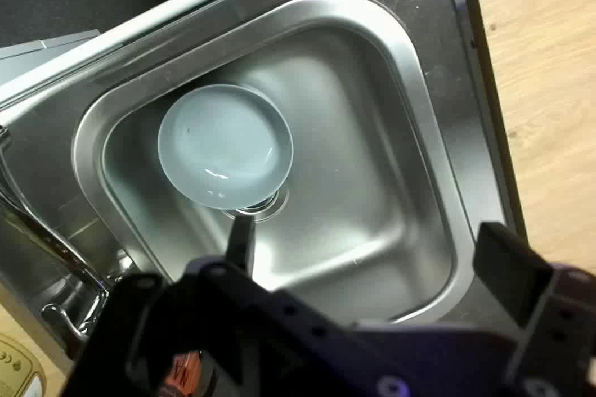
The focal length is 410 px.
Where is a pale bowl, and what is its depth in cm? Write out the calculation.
Location: (225, 147)
Edge pixels: (157, 147), (292, 147)
Apparent size = 292 - 157 = 135 px
True size ≈ 18.0 cm
Distance = focal length * true size / apparent size = 410 * 18.0 / 135 = 54.7 cm
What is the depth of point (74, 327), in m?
0.419
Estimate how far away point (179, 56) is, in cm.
39.9
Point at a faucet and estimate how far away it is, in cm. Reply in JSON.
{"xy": [29, 212], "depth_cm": 36.6}
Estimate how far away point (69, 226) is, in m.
0.489
